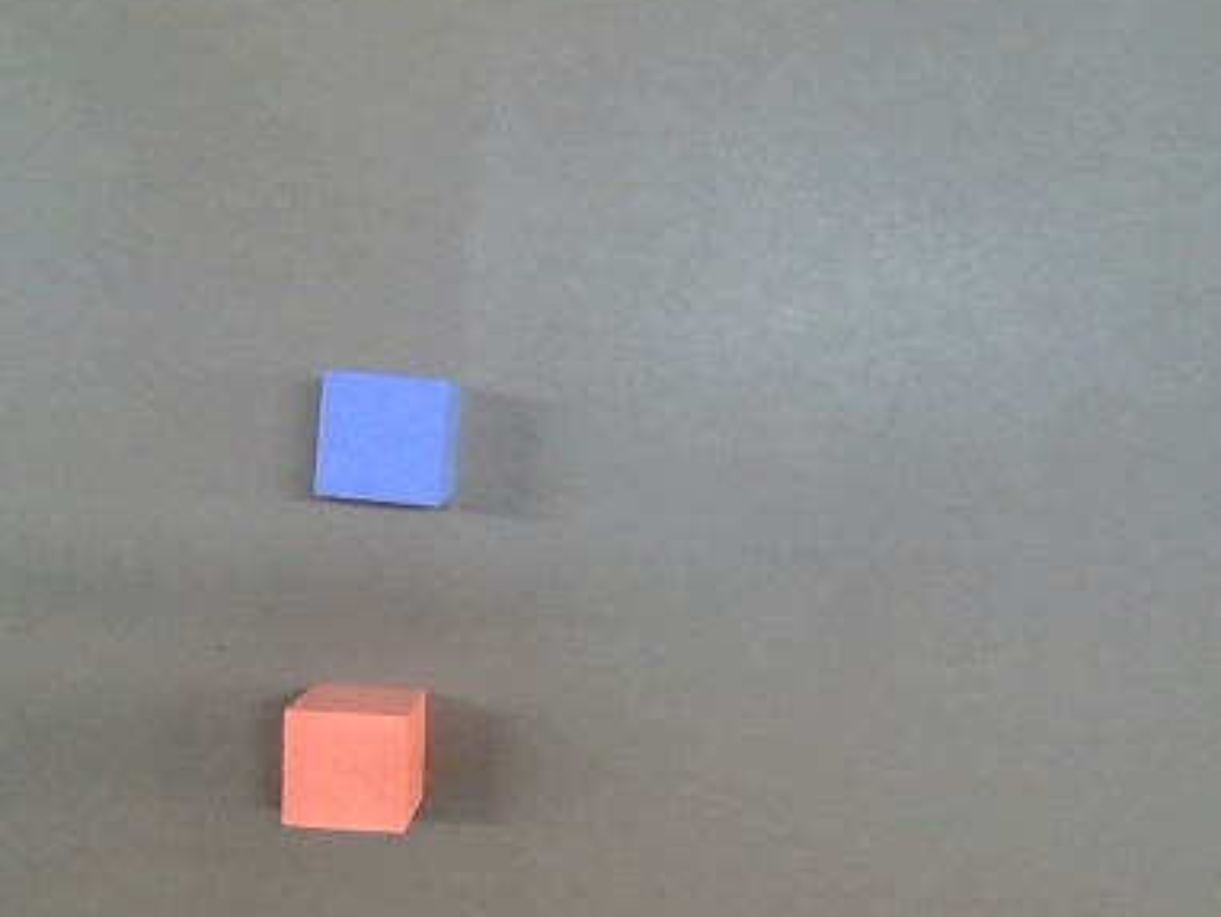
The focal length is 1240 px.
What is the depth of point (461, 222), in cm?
63.5
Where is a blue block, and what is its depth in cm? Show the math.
Position in the image: (385, 423)
Endpoints: (320, 433), (454, 445)
Apparent size = sqrt((454 - 320)^2 + (445 - 433)^2) = 135 px
Physical size: about 6.5 cm
Distance from the camera = focal length * physical size / apparent size = 1240 * 6.5 / 135 = 59.7 cm
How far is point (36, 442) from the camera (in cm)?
65.7
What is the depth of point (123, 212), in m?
0.64
